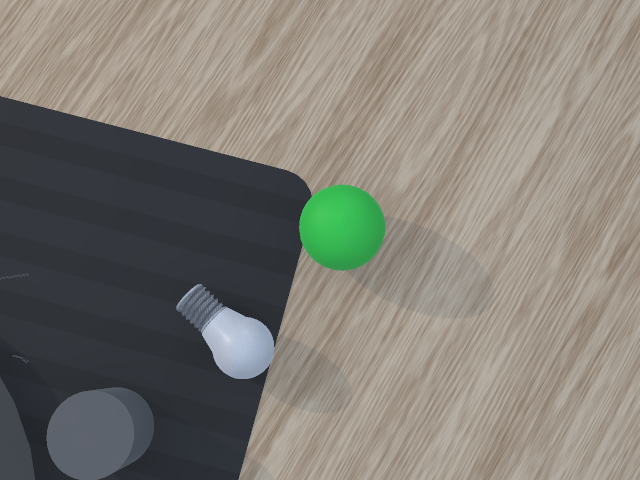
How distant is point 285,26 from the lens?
14.58 inches

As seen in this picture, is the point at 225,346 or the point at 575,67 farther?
the point at 575,67

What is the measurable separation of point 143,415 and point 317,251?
0.351 feet

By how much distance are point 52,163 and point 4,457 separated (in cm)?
14.0

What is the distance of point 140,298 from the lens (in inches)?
13.64

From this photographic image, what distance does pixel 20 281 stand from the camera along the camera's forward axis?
348 mm

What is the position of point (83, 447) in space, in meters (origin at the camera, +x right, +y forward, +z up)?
(-0.098, 0.299, -0.086)

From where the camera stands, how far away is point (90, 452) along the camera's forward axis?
0.299m

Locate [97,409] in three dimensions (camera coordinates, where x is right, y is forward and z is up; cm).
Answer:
(-9.3, 30.2, -7.1)

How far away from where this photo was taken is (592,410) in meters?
0.338

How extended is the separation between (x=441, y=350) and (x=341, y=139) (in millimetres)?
115

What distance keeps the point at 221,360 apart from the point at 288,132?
11.9 centimetres

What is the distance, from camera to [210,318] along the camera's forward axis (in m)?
0.323

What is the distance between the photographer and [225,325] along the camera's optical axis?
0.320 metres

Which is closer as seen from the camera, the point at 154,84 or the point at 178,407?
the point at 178,407

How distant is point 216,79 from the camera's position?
365 mm
